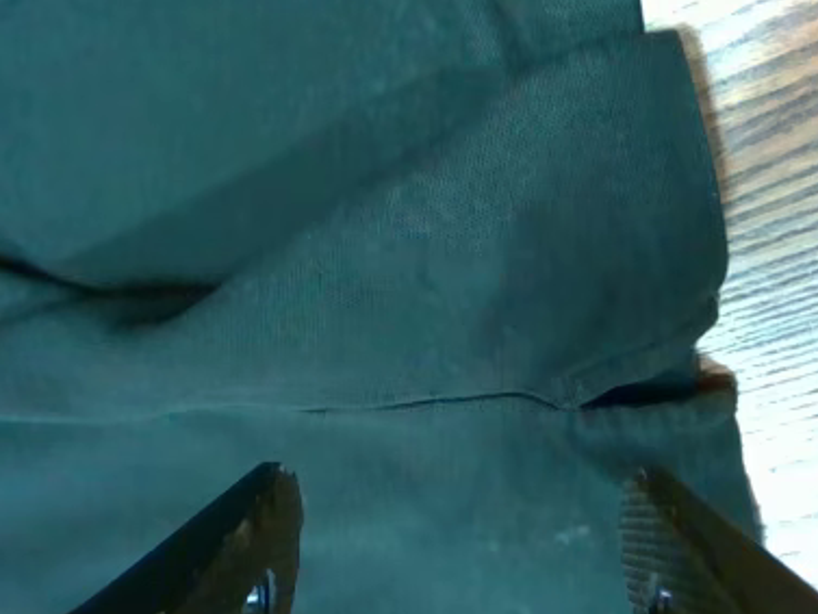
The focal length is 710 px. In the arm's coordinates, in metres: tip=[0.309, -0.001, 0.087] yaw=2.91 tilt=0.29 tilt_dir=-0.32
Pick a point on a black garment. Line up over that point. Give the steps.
Black garment: at (244, 196)
Going straight down, the gripper lands at: (565, 245)
Error right in the picture ≈ -0.094 m
Error up in the picture ≈ 0.001 m
Picture right, in the arm's axes = (cos(yaw), sin(yaw)) = (cos(2.91), sin(2.91)) = (-0.973, 0.230)
Picture up, in the arm's axes = (-sin(yaw), cos(yaw)) = (-0.230, -0.973)
Move = error right × picture right + error up × picture up = -0.094 × (-0.973, 0.230) + 0.001 × (-0.230, -0.973) = (0.091, -0.023) m
New position = tip + move = (0.309, -0.001) + (0.091, -0.023) = (0.400, -0.024) m
Distance to move = √(0.091² + (-0.023)²) = 0.094 m
Lined up before the move (within 0.02 m)? 0.094 ≥ 0.02, so no
